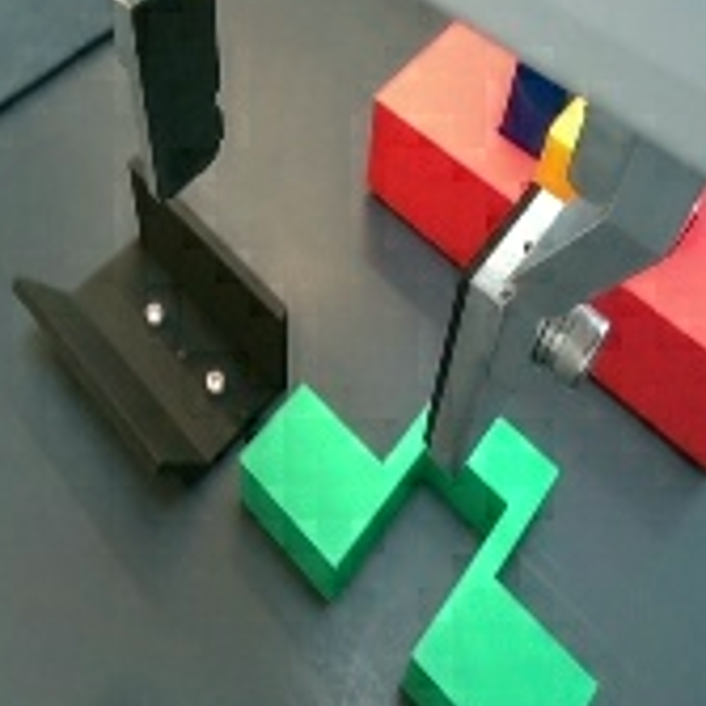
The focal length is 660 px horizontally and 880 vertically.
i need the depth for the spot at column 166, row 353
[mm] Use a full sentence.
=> The spot at column 166, row 353 sits 352 mm from the camera.
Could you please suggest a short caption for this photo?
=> Robot gripper above colourful blocks and a bracket
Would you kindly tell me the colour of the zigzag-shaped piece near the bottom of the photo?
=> The zigzag-shaped piece is green.
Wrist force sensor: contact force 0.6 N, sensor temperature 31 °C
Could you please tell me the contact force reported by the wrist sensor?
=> 0.6 N
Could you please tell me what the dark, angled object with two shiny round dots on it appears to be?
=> It appears to be a dark channel-shaped bracket or holder with two screws in it.
